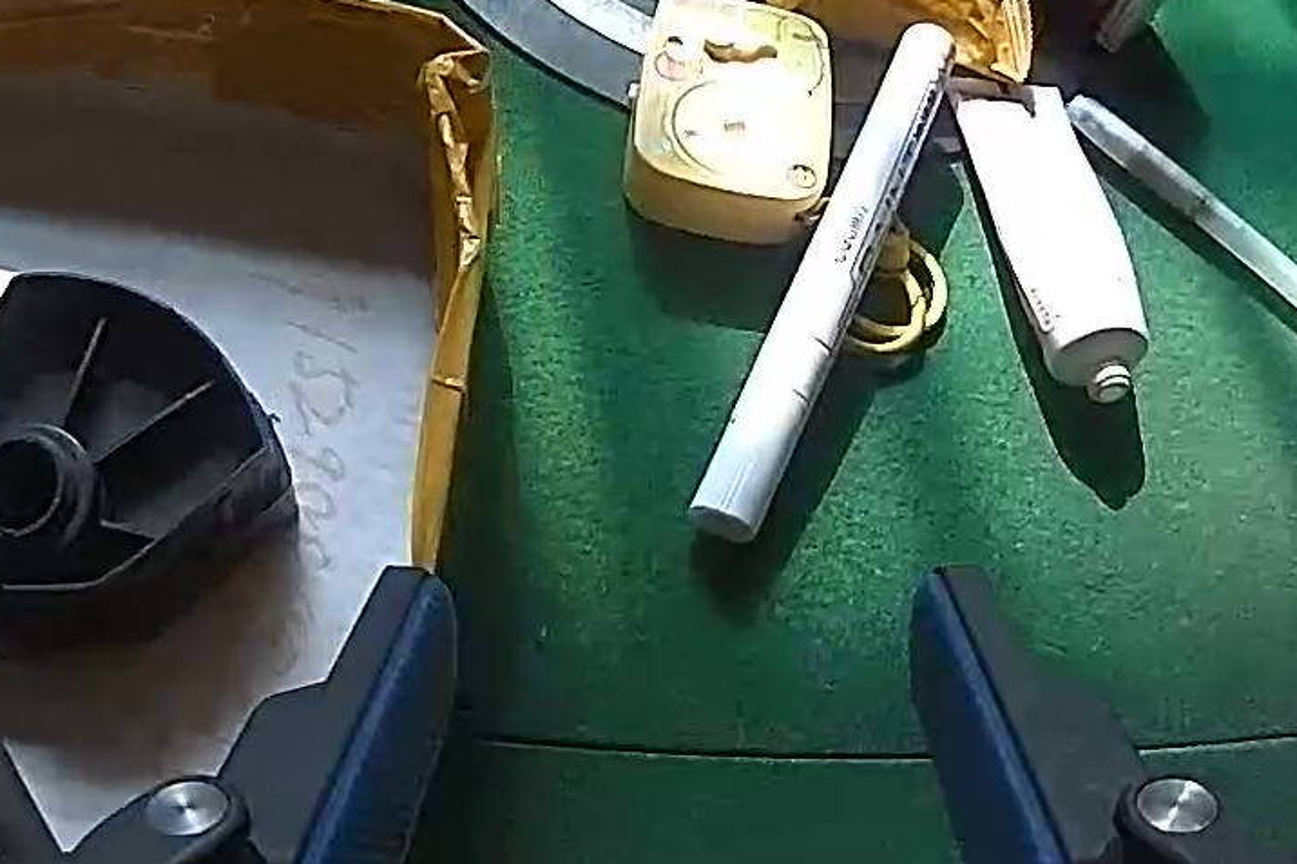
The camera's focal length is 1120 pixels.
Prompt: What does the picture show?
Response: A two-fingered gripper is open over a green surface with a white marker-like stick, a white squeeze tube, a pale yellow case and an open box holding a black part.

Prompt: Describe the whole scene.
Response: Two dark gripper jaws with blue inner pads reach over a sunlit green surface. Ahead of them, a long white stick lies beside a pale yellow case with a looped cord, with a white squeeze tube to the right. On the left, an open box with brown taped edges holds a black round part with spokes, and there is handwriting on the box's white inside.

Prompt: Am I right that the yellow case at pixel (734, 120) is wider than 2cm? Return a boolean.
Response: true

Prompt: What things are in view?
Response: Gripper jaws, white stick, white squeeze tube, yellow case, open box, black round part, pale thin stick

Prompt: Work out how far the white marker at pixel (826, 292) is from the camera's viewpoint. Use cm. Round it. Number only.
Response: 23

